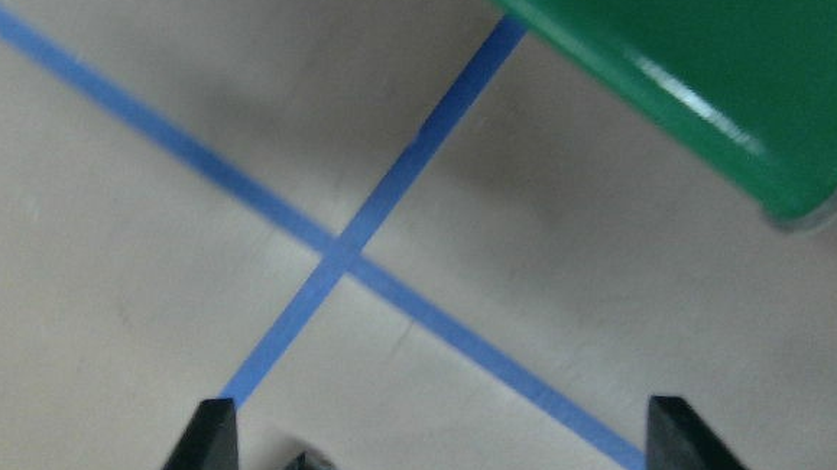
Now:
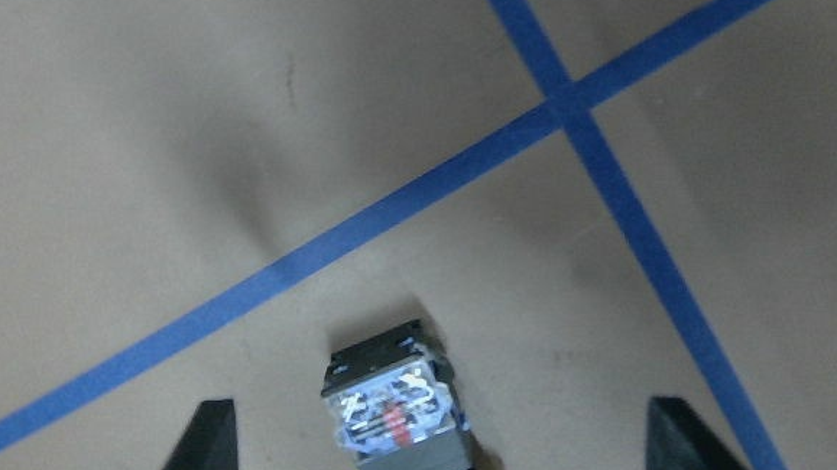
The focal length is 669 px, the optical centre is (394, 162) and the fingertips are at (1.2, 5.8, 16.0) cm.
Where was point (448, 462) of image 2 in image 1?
out of view
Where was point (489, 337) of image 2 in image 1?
[364, 444]
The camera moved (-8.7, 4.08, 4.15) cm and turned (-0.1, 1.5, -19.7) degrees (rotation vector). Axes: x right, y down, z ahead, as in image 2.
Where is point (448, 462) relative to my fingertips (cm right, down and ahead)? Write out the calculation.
Same point in image 1: out of view, so can't triangulate
Estimated depth ≈ 19.8 cm
Right of the camera = (x - centre x) · depth / focal length = (448 - 394) · 19.8 / 669 = 1.6 cm
Down from the camera = (y - centre y) · depth / focal length = (462 - 162) · 19.8 / 669 = 8.9 cm
From the fingertips = (right, down, depth) - fingertips = (1.6, 8.9, 19.8) - (1.2, 5.8, 16.0) = (0.4, 3.1, 3.8) cm
Would closing now pinch that exact spot? no
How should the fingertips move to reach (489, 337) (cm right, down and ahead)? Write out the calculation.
Same point in image 1: (364, 444)
Lens distortion: small
Without the rotation = (364, 444) rotated by (0.1, -1.5, 19.7) degrees = (253, 414)
Shift in x = 253 - 489 = -236 px
Pixels from centre = 253 - 394 = -141 px
Depth = (focal length · move right - pixels from centre · move ahead) / shift = (669 · (-8.7) - (-141) · 4.15) / (-236) = (-5820.3 - (-585.15)) / (-236) = -5235.15 / (-236) = 22.2 cm
Right of the camera = (x - centre x) · depth / focal length = (489 - 394) · 22.2 / 669 = 3.2 cm
Down from the camera = (y - centre y) · depth / focal length = (337 - 162) · 22.2 / 669 = 5.8 cm
From the fingertips = (right, down, depth) - fingertips = (3.2, 5.8, 22.2) - (1.2, 5.8, 16.0) = (2.0, 0.0, 6.2) cm
Would closing now pinch that exact spot? no
